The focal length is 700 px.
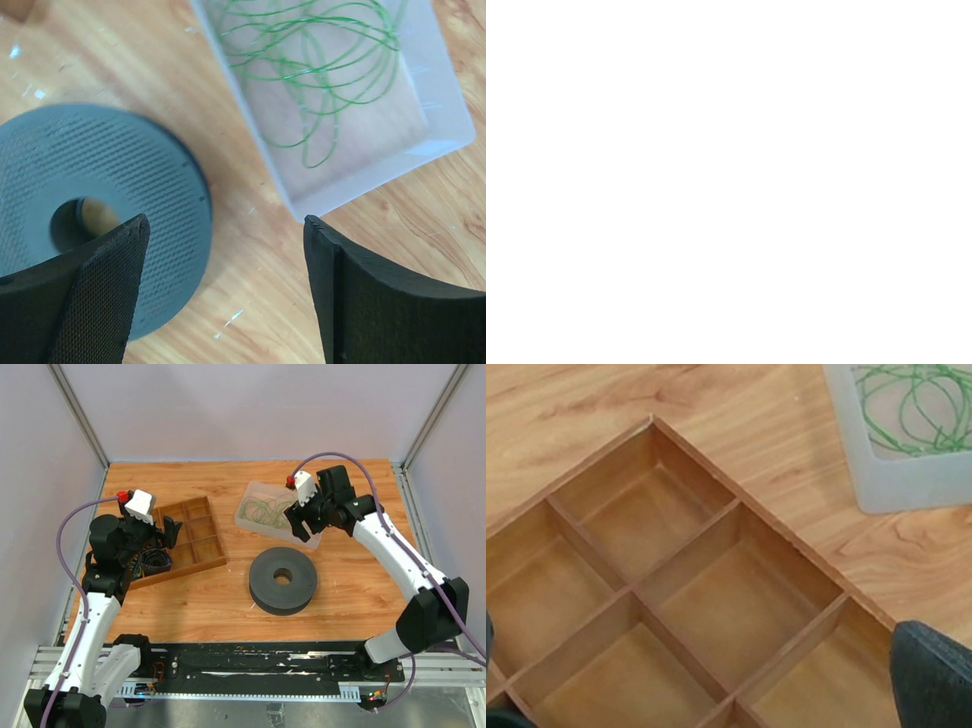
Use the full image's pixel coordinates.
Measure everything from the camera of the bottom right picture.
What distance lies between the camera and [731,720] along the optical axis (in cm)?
37.9

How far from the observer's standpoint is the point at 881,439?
48.8cm

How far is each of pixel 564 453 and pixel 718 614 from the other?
0.168 meters

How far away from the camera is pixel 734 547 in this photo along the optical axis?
1.454 feet

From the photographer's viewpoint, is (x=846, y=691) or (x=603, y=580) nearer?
(x=846, y=691)

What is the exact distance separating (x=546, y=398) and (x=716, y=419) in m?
0.130

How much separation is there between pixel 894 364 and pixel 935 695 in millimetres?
442

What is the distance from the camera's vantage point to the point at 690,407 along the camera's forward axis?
51.3cm

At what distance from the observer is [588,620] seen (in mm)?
383

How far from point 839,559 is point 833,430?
0.104 metres

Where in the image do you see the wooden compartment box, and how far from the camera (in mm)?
[640,591], 399 mm

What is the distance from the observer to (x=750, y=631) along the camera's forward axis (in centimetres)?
41.9

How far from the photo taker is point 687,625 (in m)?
0.421

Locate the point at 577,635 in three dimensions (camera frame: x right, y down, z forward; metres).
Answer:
(-0.084, 0.049, 0.383)

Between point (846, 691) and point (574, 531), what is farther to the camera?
point (574, 531)

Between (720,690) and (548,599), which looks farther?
(548,599)

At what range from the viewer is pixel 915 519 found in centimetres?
46.0

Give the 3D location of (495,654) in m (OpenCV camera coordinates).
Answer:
(-0.140, 0.065, 0.411)
